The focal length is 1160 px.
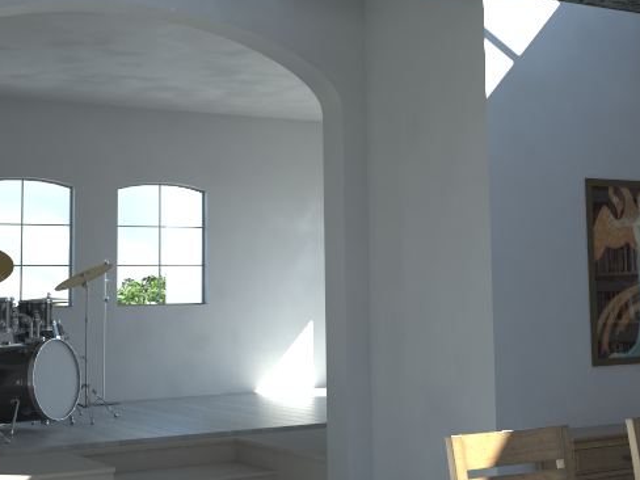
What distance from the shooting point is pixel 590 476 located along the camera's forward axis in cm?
590

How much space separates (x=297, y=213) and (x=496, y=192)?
22.2ft

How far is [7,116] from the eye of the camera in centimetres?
1140

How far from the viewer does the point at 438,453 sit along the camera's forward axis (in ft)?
21.4

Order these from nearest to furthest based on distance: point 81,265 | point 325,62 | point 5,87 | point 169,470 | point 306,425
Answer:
point 325,62 < point 169,470 < point 306,425 < point 5,87 < point 81,265

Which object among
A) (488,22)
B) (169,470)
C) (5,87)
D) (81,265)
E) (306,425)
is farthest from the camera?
(81,265)

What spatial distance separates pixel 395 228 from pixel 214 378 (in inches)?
226

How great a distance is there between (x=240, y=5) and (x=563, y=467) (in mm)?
4004

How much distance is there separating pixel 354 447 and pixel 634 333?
5.96 feet

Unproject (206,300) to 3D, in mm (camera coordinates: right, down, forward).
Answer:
(-1168, 627, 12288)

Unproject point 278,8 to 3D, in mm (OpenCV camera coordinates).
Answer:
(-249, -1400, 7013)

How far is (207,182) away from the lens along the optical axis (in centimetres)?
1233

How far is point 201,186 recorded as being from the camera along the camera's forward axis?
12293 millimetres

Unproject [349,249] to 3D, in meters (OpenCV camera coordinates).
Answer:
(0.18, 0.06, 7.15)

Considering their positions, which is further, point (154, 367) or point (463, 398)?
point (154, 367)

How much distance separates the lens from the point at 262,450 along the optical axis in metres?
8.11

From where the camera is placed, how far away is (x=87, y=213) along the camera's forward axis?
38.4 ft

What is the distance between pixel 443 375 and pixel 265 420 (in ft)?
10.4

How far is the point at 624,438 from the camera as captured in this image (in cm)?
602

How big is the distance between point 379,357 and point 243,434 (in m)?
1.99

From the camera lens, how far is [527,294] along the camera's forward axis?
6.19m

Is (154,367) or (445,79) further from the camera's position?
(154,367)

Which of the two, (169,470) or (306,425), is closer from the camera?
(169,470)
